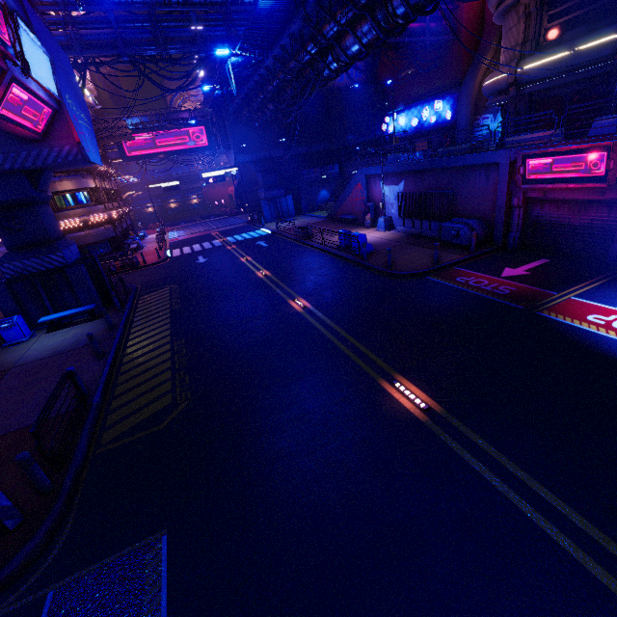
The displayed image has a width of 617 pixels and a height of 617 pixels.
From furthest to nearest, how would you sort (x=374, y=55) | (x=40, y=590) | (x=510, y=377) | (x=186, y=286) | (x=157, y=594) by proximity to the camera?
(x=374, y=55) > (x=186, y=286) > (x=510, y=377) > (x=40, y=590) > (x=157, y=594)

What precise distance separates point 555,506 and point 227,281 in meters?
17.5

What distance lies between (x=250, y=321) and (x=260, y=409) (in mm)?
5704

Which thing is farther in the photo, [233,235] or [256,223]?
[256,223]

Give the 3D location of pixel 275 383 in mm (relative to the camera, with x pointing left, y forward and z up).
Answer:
(982, 9109, -2206)

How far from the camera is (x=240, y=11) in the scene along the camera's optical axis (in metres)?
22.7

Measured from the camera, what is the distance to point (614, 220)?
12492 millimetres

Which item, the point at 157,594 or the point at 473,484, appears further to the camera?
the point at 473,484

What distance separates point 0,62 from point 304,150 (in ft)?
113

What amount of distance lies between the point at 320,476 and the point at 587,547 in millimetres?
4139

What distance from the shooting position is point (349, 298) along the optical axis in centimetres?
1388

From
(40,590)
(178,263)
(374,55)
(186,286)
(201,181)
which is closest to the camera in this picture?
(40,590)

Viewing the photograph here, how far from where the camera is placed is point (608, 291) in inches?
425

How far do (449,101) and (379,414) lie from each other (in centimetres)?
3497

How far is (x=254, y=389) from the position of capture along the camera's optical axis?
898 centimetres

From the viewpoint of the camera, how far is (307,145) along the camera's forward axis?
127 ft

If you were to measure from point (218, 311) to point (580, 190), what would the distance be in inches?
649

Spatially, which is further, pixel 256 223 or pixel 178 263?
pixel 256 223

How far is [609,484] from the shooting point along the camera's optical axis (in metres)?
5.15

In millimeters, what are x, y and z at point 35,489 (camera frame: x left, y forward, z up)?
(5973, 6742, -3951)

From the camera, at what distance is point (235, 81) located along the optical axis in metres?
24.3

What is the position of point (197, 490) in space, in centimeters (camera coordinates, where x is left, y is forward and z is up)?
(227, 630, -371)

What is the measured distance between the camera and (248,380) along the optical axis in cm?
945
